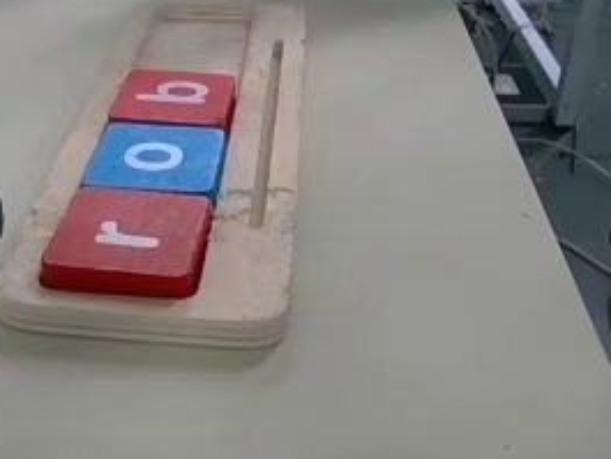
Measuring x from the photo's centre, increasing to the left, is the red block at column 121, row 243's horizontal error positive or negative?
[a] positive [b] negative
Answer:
a
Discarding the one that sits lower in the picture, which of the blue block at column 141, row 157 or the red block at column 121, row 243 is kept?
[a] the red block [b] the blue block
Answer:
b
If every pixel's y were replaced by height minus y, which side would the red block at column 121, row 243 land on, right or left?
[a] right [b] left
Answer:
b
